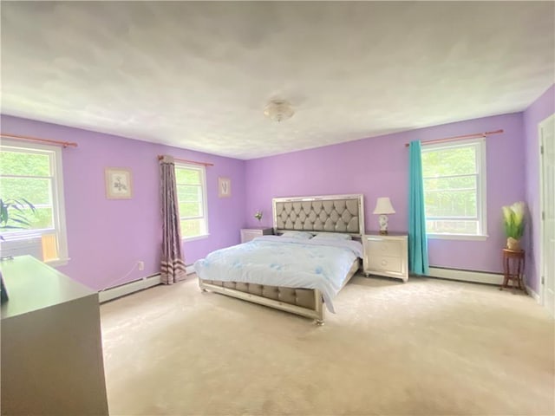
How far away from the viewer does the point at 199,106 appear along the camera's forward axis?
2645 millimetres

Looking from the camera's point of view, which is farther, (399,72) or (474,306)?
(474,306)

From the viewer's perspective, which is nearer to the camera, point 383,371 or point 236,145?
point 383,371

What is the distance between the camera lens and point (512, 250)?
316 centimetres

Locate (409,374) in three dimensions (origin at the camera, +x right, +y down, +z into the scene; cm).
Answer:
(101, 128, 185)

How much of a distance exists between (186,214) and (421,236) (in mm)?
4238

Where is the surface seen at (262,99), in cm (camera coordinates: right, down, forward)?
(-16, -113, 250)

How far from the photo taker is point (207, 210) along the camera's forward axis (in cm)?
511

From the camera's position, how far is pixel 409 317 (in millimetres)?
2697

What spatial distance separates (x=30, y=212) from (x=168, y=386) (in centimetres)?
271

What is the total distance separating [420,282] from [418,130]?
2.41 m

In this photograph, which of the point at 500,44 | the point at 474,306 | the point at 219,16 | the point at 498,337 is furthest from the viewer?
the point at 474,306

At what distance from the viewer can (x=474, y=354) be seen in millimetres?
2045

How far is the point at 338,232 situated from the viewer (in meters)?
4.57

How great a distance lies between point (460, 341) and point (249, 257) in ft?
7.87

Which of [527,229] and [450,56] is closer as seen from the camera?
[450,56]

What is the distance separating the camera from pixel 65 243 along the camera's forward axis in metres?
3.10

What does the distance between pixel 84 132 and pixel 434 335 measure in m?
4.86

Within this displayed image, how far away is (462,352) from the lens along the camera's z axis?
2.08m

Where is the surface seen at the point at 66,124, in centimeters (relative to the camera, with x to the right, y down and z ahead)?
(-270, -107, 309)

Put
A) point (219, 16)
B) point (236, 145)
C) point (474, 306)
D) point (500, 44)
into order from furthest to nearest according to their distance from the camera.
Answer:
point (236, 145)
point (474, 306)
point (500, 44)
point (219, 16)

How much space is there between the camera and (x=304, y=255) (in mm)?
3355

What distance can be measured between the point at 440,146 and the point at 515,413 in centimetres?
338
